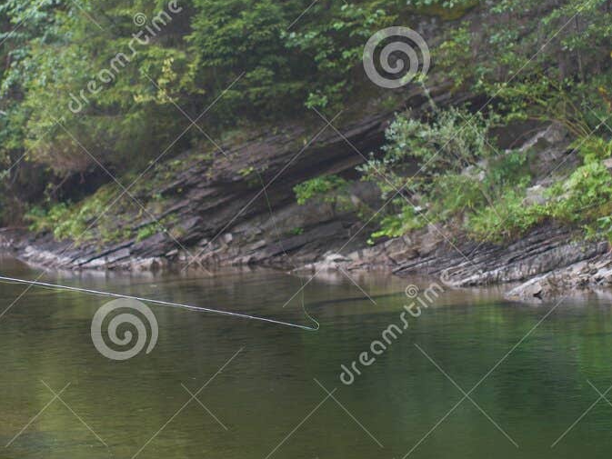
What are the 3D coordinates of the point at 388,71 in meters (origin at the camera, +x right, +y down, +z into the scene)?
(1.70, -3.26, 24.33)

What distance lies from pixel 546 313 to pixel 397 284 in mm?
4050

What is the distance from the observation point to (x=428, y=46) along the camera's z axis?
23991mm

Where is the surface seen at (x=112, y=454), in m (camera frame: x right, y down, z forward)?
(-1.29, 1.50, 7.83)

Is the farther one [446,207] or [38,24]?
[38,24]

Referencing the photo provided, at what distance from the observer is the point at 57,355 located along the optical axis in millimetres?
12185

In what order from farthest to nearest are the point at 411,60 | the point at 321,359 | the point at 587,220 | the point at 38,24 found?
1. the point at 38,24
2. the point at 411,60
3. the point at 587,220
4. the point at 321,359

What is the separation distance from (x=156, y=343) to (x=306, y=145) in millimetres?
11902

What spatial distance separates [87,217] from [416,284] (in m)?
11.3

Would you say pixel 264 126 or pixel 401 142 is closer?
pixel 401 142

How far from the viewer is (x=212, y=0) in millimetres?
23562

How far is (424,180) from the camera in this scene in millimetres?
21667

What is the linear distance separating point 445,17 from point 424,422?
55.1 feet

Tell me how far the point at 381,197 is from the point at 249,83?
3778 mm

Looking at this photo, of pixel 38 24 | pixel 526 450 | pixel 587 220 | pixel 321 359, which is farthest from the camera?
pixel 38 24

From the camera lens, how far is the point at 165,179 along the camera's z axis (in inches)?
1011

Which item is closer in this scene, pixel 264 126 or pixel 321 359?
pixel 321 359

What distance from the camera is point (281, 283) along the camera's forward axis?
19.0 meters

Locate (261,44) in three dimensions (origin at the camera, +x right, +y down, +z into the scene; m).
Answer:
(-0.92, -3.80, 24.22)

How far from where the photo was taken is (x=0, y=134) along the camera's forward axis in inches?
1180

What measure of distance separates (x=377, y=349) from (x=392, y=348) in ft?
0.50

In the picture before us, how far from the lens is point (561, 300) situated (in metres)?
15.4

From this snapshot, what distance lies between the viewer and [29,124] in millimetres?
27523
